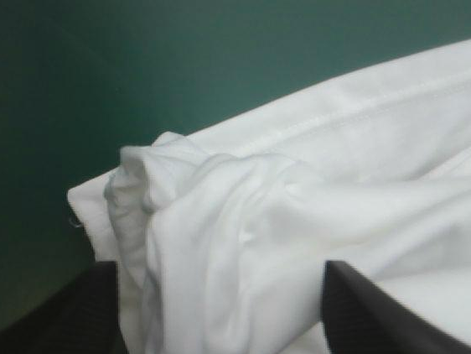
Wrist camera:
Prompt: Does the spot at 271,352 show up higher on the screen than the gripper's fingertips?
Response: No.

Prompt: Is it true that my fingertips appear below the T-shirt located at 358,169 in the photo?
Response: Yes.

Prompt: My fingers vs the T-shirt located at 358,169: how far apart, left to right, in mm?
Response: 63 mm right.

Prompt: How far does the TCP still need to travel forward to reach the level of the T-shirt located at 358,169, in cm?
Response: 7.9 cm.

